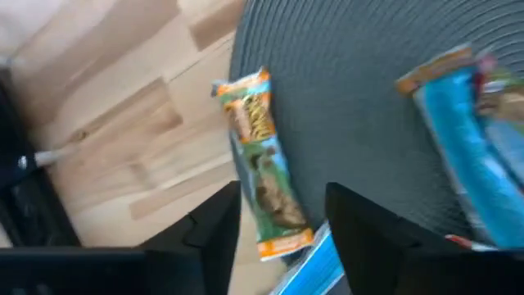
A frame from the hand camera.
[request] Would a rightward sideways sweep of the gripper, in the camera's view, be the direction that could clip the blue bar at [465, 140]?
[reply] yes
[request] If this photo were flipped left-to-right, would the yellow-brown bar at [261, 167] be to the left or right of the blue bar at [465, 140]?
[reply] right
